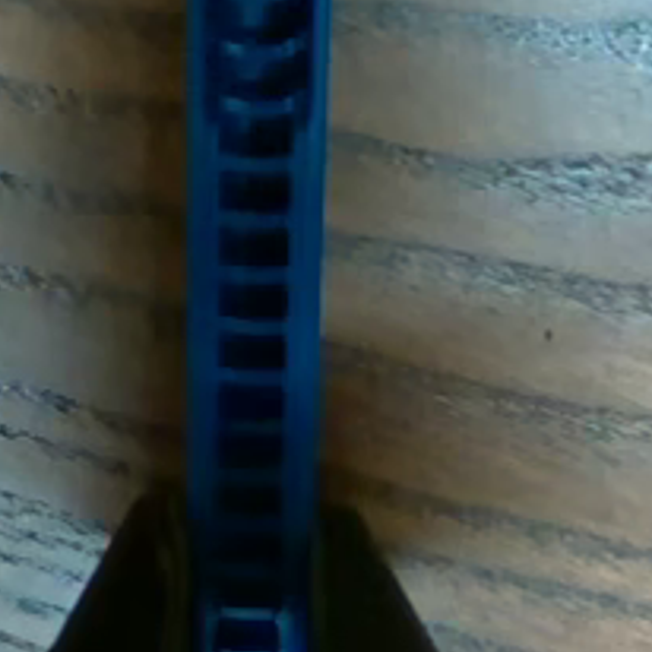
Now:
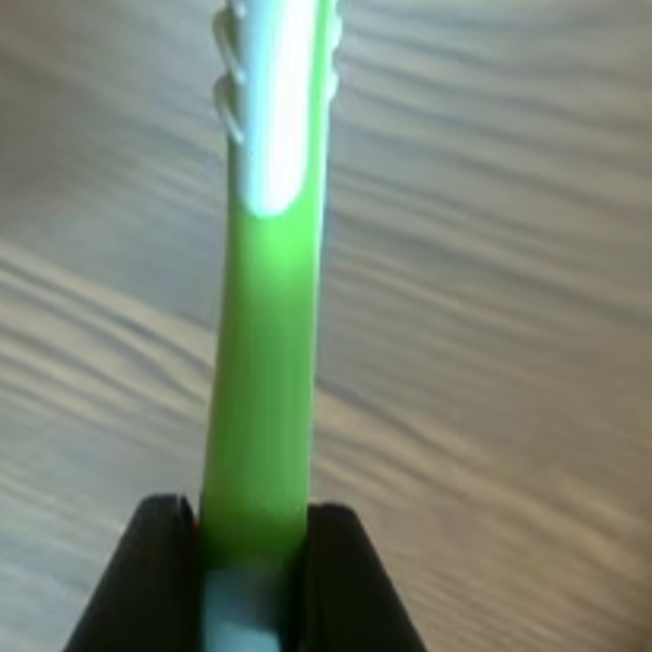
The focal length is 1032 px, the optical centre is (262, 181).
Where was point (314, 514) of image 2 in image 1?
on the gripper
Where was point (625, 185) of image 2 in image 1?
[588, 343]
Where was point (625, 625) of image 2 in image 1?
out of view
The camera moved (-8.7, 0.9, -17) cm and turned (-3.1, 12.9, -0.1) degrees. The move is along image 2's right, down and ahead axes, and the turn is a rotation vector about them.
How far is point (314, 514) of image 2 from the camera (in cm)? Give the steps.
Same point in image 1: it moves with the camera, so can't triangulate
Depth by eye ≈ 8.8 cm
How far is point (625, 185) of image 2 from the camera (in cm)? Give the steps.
Same point in image 1: (588, 343)
Lens distortion: small
Without the rotation = (588, 343) rotated by (3.1, -12.9, 0.1) degrees = (344, 281)
Shift in x = 344 - 625 = -281 px
Pixels from centre = 344 - 262 = 82 px
Depth = (focal length · move right - pixels from centre · move ahead) / shift = (1032 · (-8.7) - 82 · (-17)) / (-281) = (-8978.4 - (-1394)) / (-281) = -7584.4 / (-281) = 27.0 cm
